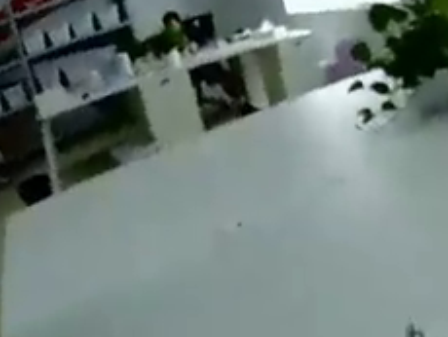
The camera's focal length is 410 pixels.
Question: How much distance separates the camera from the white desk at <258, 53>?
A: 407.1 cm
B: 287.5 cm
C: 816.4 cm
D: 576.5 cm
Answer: A

